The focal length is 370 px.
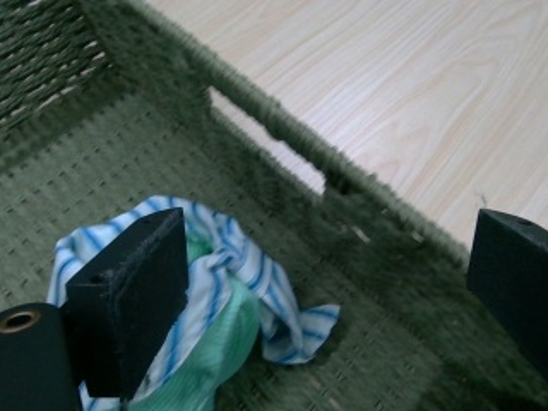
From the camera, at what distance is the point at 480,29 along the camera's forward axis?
1.064ft

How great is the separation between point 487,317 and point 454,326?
36 millimetres

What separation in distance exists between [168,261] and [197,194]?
0.582 ft

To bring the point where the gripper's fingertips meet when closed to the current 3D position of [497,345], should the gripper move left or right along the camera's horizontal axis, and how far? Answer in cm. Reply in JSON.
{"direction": "right", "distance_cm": 7.4}

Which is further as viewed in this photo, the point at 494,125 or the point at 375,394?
the point at 494,125

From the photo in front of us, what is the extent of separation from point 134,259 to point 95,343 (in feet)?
0.052

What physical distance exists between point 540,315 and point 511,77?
0.986 ft

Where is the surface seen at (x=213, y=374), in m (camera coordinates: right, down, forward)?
(-0.025, 0.070, 0.155)

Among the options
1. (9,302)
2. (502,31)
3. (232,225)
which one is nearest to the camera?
(232,225)

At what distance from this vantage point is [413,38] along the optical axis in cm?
32.2

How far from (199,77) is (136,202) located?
119 mm

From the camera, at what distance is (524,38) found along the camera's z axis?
0.318 meters

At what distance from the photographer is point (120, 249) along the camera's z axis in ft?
0.250

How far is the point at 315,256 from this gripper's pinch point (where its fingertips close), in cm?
12.9

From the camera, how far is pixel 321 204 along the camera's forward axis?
178mm

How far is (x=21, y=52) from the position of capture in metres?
0.263

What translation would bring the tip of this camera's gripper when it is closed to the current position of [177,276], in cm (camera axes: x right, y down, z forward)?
(-4.0, 1.0, -2.2)

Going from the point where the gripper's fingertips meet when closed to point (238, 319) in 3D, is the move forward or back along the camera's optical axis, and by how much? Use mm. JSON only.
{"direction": "forward", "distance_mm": 50}

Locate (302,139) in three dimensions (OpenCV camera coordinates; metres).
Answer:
(0.011, -0.025, 0.142)

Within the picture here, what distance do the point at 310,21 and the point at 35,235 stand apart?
0.919 feet

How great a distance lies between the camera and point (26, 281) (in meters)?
0.241

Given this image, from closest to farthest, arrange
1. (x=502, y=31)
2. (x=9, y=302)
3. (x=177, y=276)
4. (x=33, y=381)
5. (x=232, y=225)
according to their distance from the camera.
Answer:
(x=33, y=381)
(x=177, y=276)
(x=232, y=225)
(x=9, y=302)
(x=502, y=31)

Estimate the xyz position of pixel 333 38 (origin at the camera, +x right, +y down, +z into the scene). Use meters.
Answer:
(0.052, -0.147, 0.324)

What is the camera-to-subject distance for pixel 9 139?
287 millimetres

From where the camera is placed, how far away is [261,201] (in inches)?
9.89

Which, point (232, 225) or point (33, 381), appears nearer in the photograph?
point (33, 381)
